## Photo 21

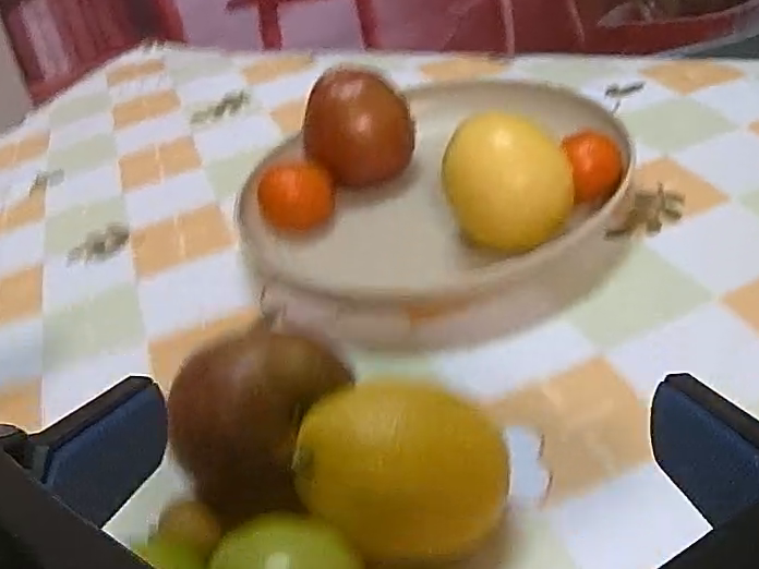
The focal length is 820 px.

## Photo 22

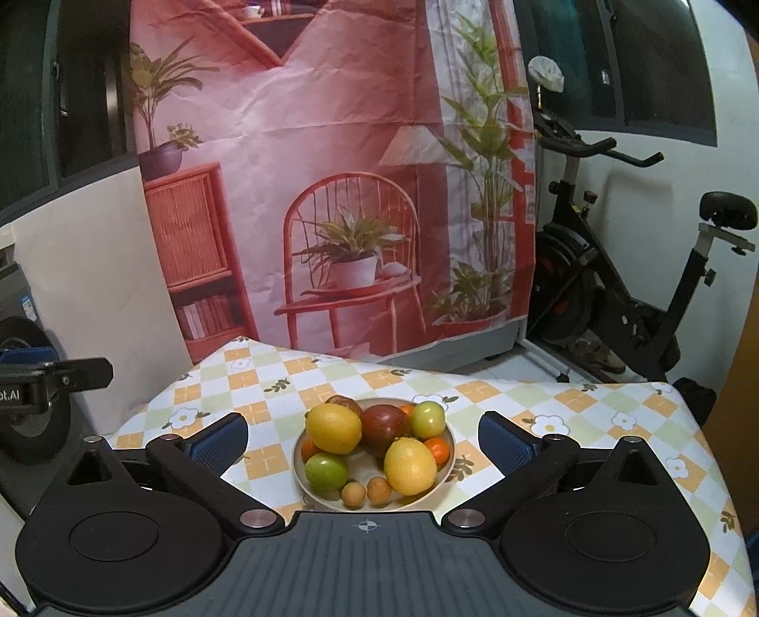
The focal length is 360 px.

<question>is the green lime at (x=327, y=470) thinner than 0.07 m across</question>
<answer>Yes</answer>
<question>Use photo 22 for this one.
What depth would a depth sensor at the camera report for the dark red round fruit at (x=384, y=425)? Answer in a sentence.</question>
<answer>It's 0.388 m away.</answer>
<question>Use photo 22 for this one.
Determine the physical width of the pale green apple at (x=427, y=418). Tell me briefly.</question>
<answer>Something like 0.043 m.</answer>
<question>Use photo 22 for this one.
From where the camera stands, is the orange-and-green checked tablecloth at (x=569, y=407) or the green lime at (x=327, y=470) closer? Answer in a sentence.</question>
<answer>The closer one is the green lime.</answer>
